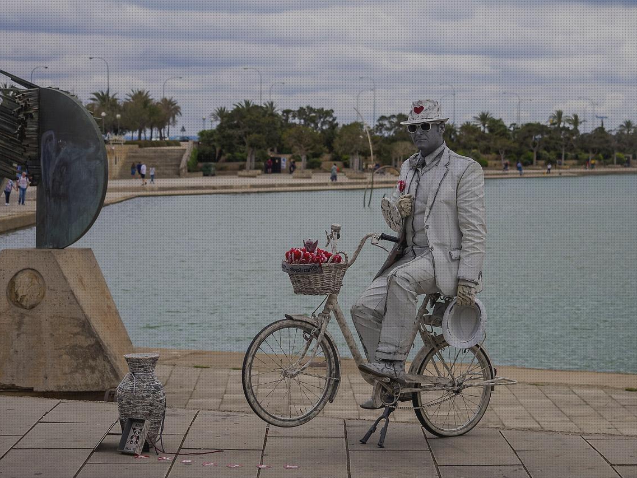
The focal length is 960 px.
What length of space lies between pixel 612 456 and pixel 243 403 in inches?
105

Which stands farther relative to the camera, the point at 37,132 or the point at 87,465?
the point at 37,132

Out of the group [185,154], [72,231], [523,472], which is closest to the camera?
[523,472]

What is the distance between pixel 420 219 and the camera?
5364 mm

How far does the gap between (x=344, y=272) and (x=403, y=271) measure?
32 centimetres

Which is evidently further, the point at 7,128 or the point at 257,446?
the point at 7,128

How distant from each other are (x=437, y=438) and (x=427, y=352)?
22.3 inches

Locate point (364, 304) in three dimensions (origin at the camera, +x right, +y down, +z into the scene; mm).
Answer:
(252, 357, 5264)

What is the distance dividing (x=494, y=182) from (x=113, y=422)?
2635 inches

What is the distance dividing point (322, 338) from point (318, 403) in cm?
40

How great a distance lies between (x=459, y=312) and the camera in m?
5.32

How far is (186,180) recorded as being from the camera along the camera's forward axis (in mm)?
61587

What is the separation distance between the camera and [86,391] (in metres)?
6.91

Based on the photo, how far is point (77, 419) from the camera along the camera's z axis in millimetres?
5956

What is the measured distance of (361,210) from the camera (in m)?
39.8

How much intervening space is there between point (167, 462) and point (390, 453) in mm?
1216

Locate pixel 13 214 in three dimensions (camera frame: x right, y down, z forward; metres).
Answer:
(-8.55, -0.69, 26.83)

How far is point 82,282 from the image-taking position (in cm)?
709

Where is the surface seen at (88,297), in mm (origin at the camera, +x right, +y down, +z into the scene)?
(-1700, 430, 7064)

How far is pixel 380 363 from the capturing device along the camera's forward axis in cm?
523

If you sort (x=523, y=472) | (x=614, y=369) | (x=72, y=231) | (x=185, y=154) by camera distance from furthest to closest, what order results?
(x=185, y=154) > (x=614, y=369) > (x=72, y=231) > (x=523, y=472)

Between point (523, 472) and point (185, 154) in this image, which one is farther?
point (185, 154)

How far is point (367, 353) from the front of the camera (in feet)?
17.4
